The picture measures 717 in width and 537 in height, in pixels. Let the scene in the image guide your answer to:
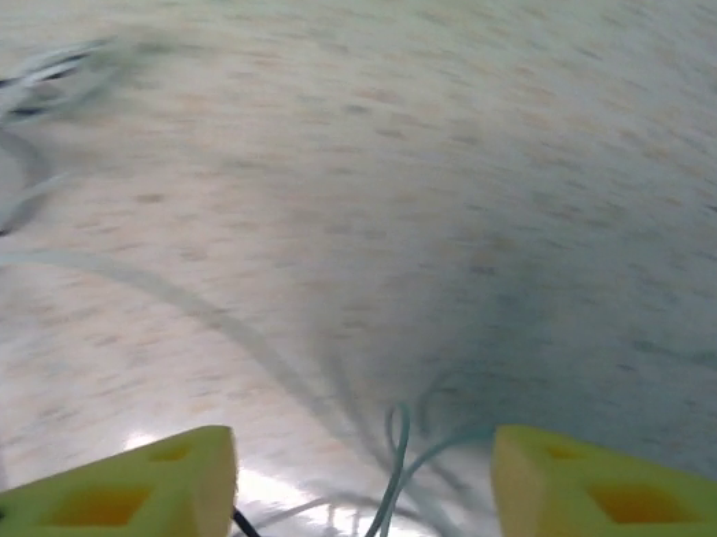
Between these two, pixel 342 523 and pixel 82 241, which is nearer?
pixel 342 523

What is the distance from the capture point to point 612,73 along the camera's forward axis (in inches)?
5.43

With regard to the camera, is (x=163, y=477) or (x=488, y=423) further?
(x=488, y=423)

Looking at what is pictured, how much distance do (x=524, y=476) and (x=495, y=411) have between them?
63 millimetres

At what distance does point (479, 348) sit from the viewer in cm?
14.2

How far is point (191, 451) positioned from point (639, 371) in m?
0.108

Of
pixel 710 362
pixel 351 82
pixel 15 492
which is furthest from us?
pixel 351 82

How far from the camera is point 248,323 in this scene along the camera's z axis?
157mm

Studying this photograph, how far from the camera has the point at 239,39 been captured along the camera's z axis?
162mm

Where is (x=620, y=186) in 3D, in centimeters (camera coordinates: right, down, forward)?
(6.7, -2.1, 13.6)

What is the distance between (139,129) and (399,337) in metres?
0.105

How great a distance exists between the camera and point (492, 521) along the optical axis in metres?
0.139

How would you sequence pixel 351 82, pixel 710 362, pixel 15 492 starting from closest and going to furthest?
pixel 15 492, pixel 710 362, pixel 351 82

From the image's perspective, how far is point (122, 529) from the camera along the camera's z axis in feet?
0.200

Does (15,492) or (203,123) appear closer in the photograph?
(15,492)

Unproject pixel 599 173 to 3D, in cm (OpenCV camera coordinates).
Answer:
(6.2, -2.5, 13.7)

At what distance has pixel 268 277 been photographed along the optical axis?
15.6 cm

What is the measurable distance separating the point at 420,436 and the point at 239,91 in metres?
0.113

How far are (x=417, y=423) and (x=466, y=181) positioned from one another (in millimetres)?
66

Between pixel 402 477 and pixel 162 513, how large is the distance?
91 millimetres

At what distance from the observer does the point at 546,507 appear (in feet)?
0.229

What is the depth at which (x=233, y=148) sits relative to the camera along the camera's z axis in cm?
16.1

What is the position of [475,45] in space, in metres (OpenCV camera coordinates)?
(0.032, -0.062, 0.146)
